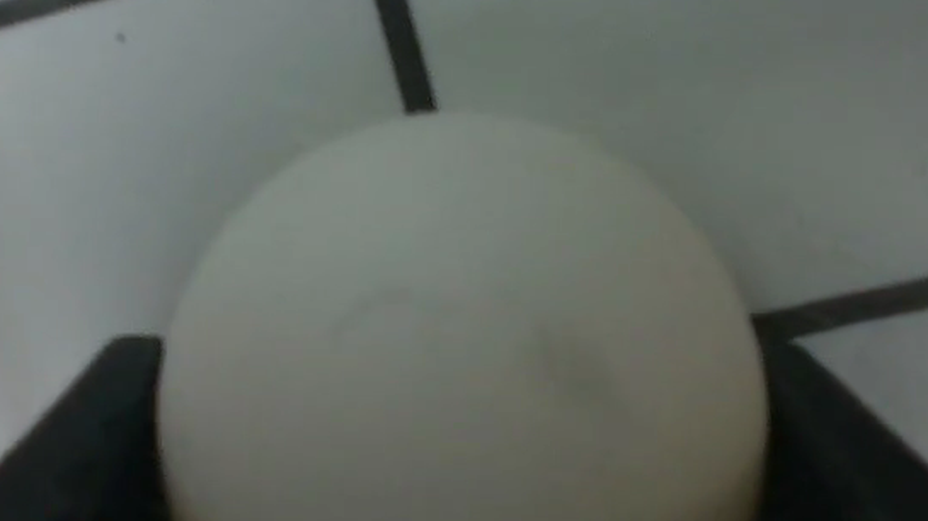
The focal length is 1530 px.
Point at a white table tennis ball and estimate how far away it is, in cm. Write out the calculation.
Pixel: (460, 406)
Edge pixels: (159, 391), (763, 391)
Size in the image = 763 - 159 = 604 px
Physical size: about 4.0 cm
Depth = focal length * physical size / size in the image = 1530 * 4.0 / 604 = 10.1 cm
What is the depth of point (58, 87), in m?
0.12
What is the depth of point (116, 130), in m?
0.12
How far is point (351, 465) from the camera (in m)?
0.09
